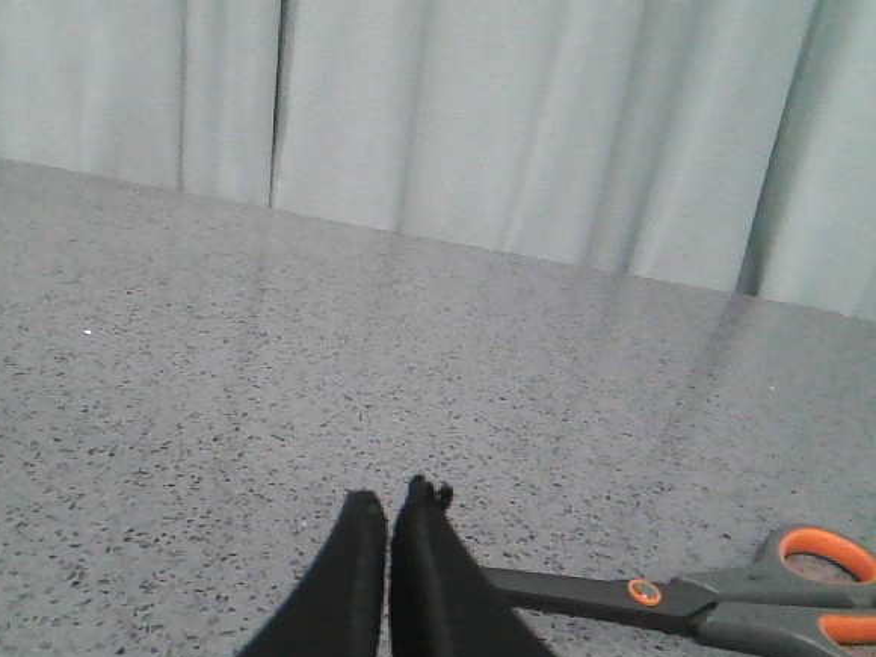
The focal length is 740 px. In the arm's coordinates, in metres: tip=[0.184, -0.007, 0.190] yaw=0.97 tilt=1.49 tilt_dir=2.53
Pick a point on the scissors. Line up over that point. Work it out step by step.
Scissors: at (724, 597)
Spot straight below the gripper: below the picture
Gap right in the picture ≈ 0.127 m
Gap up in the picture ≈ 0.096 m
Picture right, in the arm's axes = (cos(yaw), sin(yaw)) = (cos(0.97), sin(0.97)) = (0.565, 0.825)
Picture up, in the arm's axes = (-sin(yaw), cos(yaw)) = (-0.825, 0.565)
Move = gap right · picture right + gap up · picture up = 0.127 · (0.565, 0.825) + 0.096 · (-0.825, 0.565) = (-0.007, 0.159) m
New position = tip + move = (0.184, -0.007) + (-0.007, 0.159) = (0.177, 0.152) m
Distance to move = √((-0.007)² + 0.159²) = 0.159 m
Lined up to begin with (within 0.02 m)? 0.159 ≥ 0.02, so no
